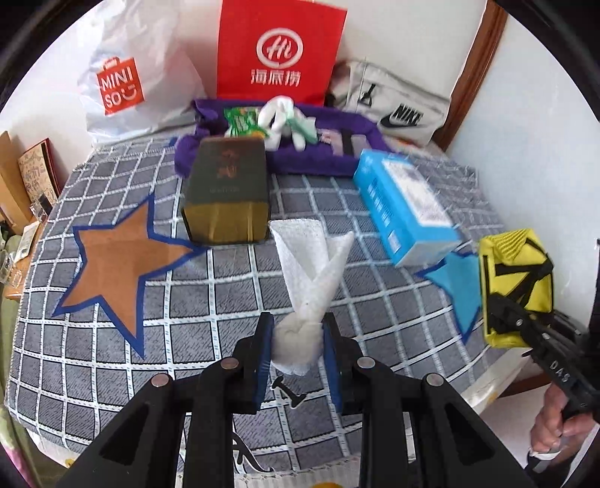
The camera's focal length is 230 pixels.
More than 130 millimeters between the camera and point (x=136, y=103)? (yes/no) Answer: yes
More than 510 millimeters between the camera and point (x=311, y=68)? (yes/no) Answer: no
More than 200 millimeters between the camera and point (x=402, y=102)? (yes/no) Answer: yes
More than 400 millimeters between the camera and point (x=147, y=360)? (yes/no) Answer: no
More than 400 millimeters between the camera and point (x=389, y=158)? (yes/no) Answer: no
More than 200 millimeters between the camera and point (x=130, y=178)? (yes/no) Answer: yes
